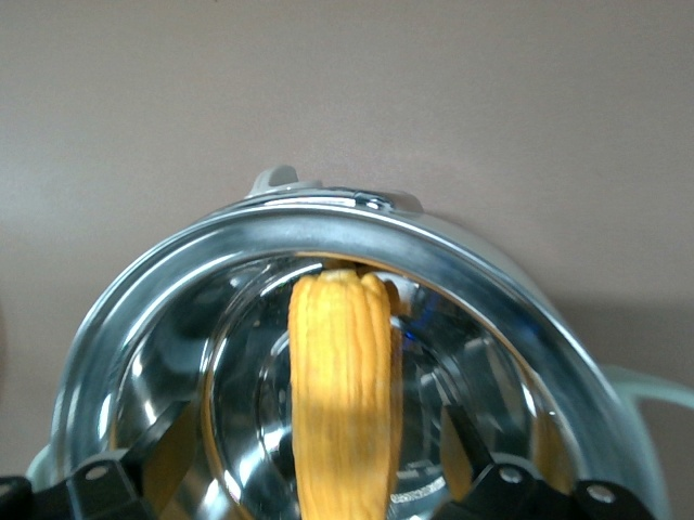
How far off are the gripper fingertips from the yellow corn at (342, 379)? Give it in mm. Roughly 16 mm
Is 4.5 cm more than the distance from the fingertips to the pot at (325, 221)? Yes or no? No
